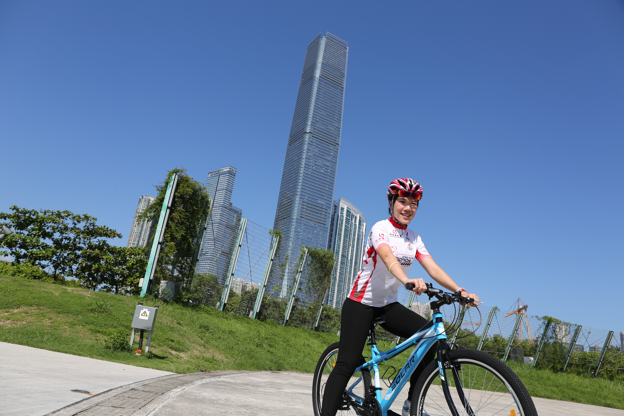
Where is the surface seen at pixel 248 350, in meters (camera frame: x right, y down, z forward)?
(-1.42, 3.20, 8.44)

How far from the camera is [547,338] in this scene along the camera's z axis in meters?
15.6

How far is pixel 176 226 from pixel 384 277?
8156 millimetres

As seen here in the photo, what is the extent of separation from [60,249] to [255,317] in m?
5.74

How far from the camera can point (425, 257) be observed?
288 centimetres

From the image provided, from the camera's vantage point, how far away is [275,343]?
9.89 m

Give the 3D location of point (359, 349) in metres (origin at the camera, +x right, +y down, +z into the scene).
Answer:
(0.35, 1.04, 2.77)

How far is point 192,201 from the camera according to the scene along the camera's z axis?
33.8ft

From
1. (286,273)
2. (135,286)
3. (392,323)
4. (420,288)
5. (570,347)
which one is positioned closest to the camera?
(420,288)

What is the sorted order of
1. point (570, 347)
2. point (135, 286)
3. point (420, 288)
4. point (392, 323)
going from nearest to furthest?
point (420, 288) < point (392, 323) < point (135, 286) < point (570, 347)

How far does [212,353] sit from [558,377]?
12.4 m

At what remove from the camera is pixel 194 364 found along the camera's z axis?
646 centimetres

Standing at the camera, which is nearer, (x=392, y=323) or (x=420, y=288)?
(x=420, y=288)

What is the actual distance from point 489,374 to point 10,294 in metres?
8.11

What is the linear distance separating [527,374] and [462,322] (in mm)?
12975

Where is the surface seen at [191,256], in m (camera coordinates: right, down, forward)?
(-3.28, 1.33, 10.30)

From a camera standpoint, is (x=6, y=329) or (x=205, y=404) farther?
(x=6, y=329)

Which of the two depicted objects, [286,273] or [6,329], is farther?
[286,273]

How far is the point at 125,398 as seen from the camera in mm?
3053

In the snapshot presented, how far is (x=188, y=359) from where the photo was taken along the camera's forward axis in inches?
262

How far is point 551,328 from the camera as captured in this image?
617 inches

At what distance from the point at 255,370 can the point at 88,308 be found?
340cm

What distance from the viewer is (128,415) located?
2592mm
